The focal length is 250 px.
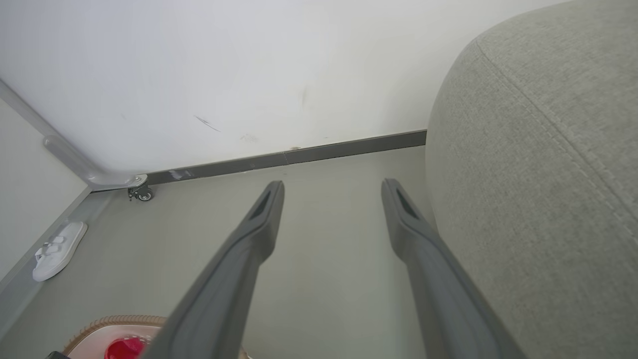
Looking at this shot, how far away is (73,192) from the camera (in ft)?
2.237

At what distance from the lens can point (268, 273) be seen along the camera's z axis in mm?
474

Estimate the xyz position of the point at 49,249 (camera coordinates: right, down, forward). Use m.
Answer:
(-0.694, 0.187, 0.611)

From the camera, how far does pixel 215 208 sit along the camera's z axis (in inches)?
25.01

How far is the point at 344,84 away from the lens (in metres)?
0.505

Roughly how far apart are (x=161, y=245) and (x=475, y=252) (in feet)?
2.137

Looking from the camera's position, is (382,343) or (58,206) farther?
(58,206)

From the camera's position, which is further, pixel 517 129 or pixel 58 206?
pixel 58 206

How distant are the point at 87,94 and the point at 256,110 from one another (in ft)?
1.323

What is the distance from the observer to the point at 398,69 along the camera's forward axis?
47.5 cm

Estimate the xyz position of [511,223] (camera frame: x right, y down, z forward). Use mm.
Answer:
(119, 28, 150)

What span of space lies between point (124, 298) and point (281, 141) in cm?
48.6

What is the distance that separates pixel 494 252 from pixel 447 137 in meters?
0.123

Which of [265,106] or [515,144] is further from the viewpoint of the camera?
[265,106]

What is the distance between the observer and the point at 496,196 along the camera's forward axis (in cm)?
16.6

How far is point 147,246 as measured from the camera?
603 mm

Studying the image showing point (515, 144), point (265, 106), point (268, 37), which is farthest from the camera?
point (265, 106)

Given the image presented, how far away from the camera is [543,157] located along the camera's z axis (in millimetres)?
136

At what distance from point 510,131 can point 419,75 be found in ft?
1.202

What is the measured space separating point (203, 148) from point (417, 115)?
54.1 cm

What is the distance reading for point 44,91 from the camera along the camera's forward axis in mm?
565

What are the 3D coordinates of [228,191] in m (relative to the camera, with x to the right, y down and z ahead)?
(-0.240, 0.037, 0.668)

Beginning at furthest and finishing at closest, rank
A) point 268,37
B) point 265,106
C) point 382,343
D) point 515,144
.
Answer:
point 265,106 > point 268,37 > point 382,343 > point 515,144
